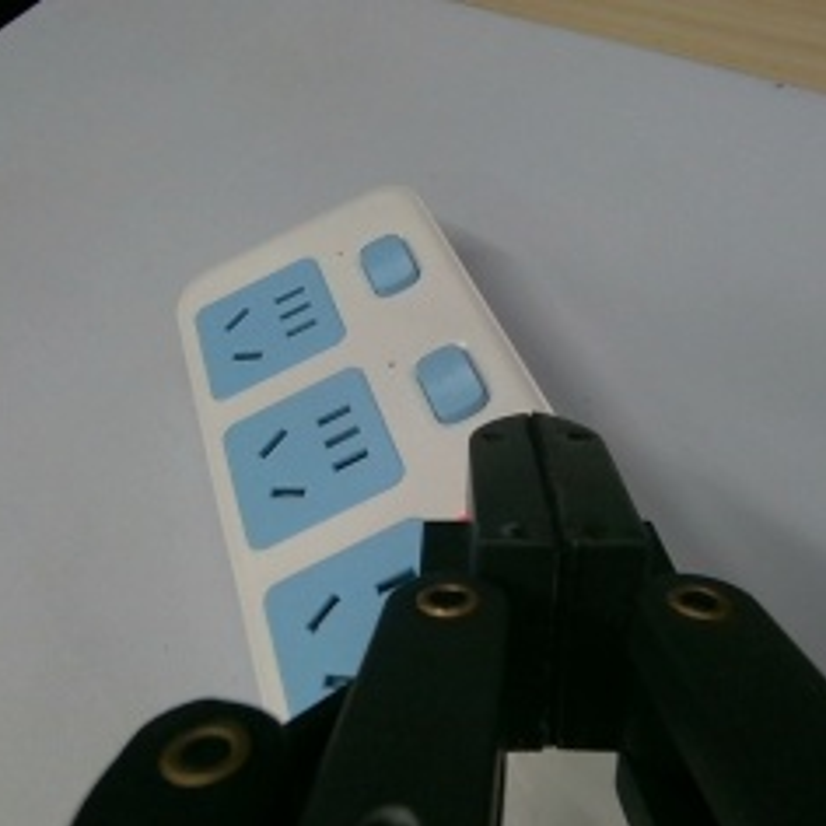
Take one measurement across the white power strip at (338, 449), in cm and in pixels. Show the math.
Physical size ≈ 7.0 cm
Edges: (220, 509), (521, 358)
Size in the image = √((521 - 220)² + (509 - 358)²) = 337 px
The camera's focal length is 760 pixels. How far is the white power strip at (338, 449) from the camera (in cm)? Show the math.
Depth = focal length × physical size / size in the image = 760 × 7.0 / 337 = 15.8 cm
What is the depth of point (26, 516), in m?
0.213
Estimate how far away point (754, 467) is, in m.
0.163
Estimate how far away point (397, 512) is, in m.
0.146
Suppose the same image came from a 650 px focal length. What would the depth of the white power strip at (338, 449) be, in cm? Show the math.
Depth = focal length × physical size / size in the image = 650 × 7.0 / 337 = 13.5 cm
